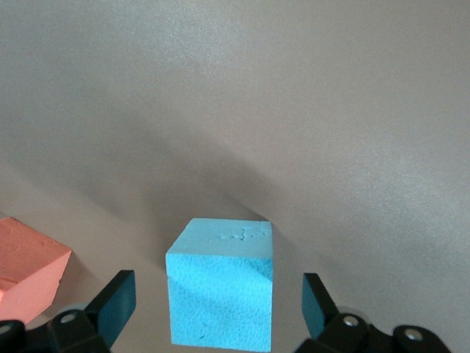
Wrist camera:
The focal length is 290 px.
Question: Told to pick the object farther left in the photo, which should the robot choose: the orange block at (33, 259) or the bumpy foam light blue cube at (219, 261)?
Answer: The orange block

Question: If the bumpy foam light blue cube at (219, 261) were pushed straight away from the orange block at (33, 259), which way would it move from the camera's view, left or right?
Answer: Right

